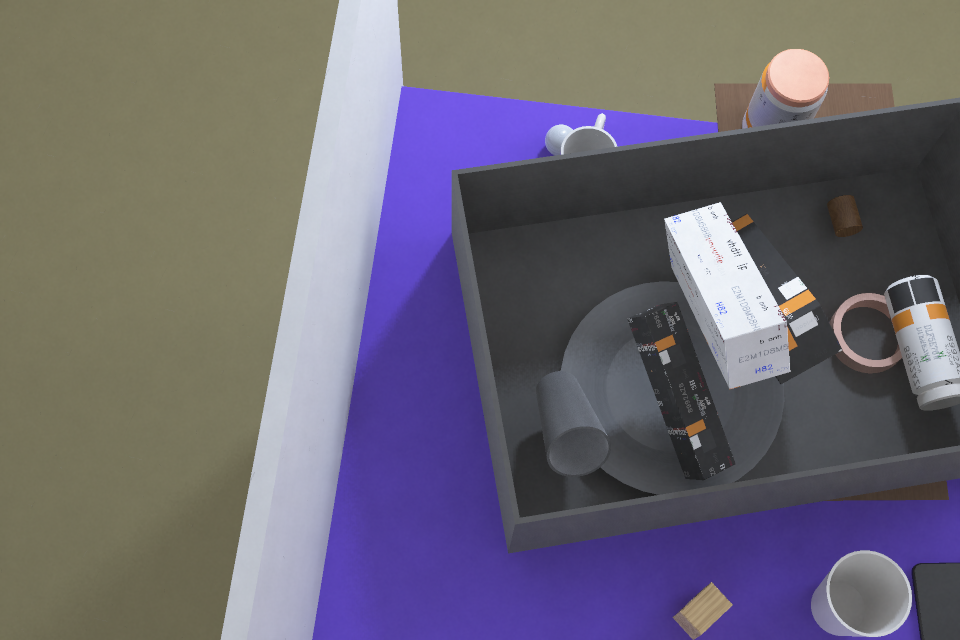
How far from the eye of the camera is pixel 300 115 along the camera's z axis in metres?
2.569

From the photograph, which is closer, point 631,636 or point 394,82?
point 631,636

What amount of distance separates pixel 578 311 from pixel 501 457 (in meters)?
0.281

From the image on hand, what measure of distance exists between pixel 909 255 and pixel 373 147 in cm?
67.4

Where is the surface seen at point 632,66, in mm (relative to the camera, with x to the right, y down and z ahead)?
(311, -518, 2622)

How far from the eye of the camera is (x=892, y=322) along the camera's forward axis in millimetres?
1499

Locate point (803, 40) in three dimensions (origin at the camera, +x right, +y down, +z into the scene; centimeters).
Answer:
(66.8, -57.7, 265.2)

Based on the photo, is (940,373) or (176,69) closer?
(940,373)

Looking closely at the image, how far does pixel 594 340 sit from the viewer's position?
152.2 cm

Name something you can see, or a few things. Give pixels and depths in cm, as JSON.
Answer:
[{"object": "cup", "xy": [565, 416], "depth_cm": 138.3}]

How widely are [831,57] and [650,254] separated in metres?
1.268

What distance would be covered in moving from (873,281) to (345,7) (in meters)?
0.751

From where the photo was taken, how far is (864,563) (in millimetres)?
1374

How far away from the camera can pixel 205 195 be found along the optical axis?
8.217 feet

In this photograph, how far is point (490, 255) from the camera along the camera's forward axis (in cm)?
157.0

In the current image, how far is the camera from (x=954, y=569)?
1444 millimetres

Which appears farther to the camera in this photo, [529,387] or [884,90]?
[884,90]

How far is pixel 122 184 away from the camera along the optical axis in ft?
8.232
